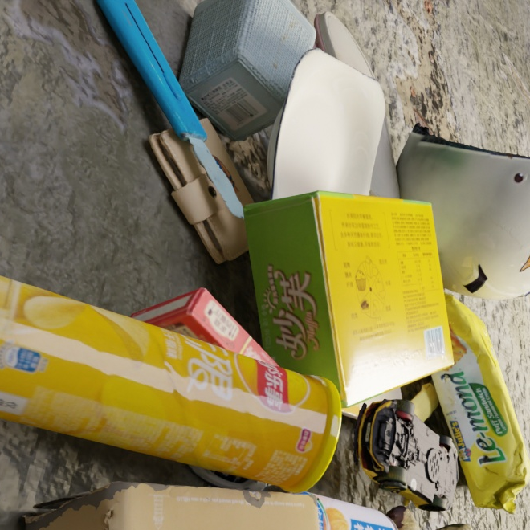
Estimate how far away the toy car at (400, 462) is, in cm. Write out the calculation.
Edge pixels: (359, 412), (454, 498)
Physical size parallel to the image plane ~ 11.0 cm
Apparent size = sqrt((454 - 359)**2 + (498 - 412)**2) = 128 px
Focal length ~ 740 px
Depth = focal length * physical size / apparent size = 740 * 11.0 / 128 = 63.6 cm
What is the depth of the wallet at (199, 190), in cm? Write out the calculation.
Edge pixels: (169, 128), (236, 258)
Physical size parallel to the image plane ~ 12.0 cm
Apparent size = sqrt((236 - 169)**2 + (258 - 128)**2) = 146 px
Depth = focal length * physical size / apparent size = 740 * 12.0 / 146 = 60.8 cm
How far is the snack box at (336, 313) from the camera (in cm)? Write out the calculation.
Edge pixels: (348, 194), (348, 407)
Physical size parallel to the image plane ~ 17.8 cm
Apparent size = 407 - 194 = 213 px
Depth = focal length * physical size / apparent size = 740 * 17.8 / 213 = 61.8 cm
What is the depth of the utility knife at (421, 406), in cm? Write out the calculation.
Edge pixels: (356, 437), (437, 397)
Physical size parallel to the image plane ~ 8.5 cm
Apparent size = sqrt((437 - 356)**2 + (437 - 397)**2) = 90 px
Depth = focal length * physical size / apparent size = 740 * 8.5 / 90 = 69.9 cm
